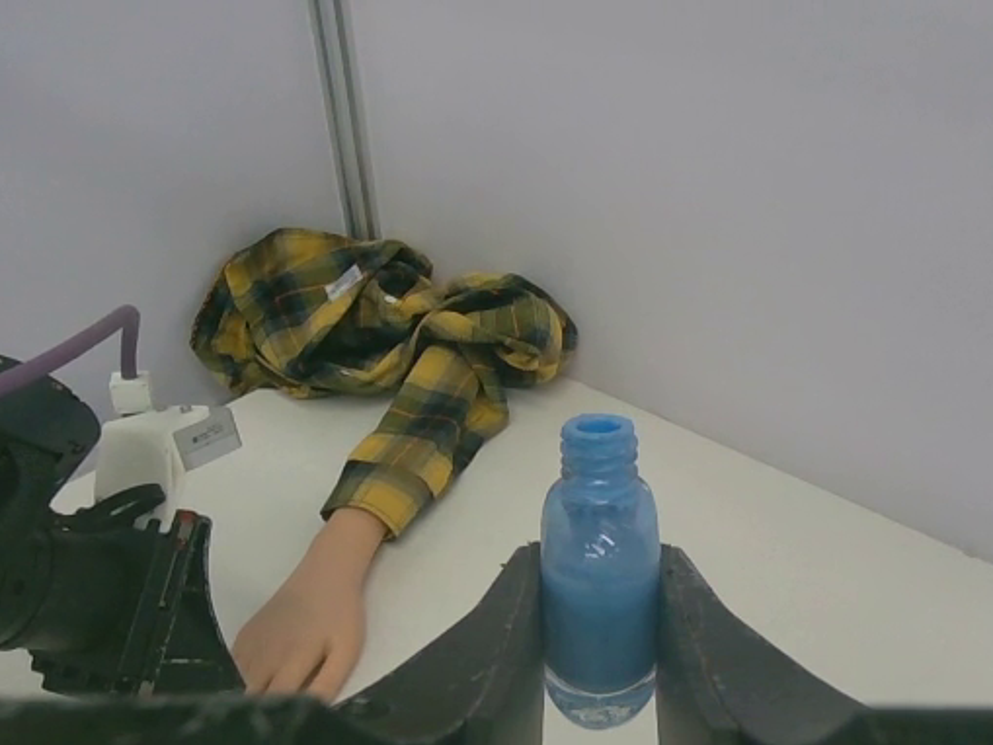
The span of the small blue bottle @ (597, 535) along its longest direction is 54 millimetres.
The distance from the camera to the plaid shirt @ (311, 313) comes out to 800 millimetres.
The small blue bottle @ (597, 535) has a width of 19 millimetres.
From the lens, the small blue bottle @ (597, 535) is about 121 millimetres away.
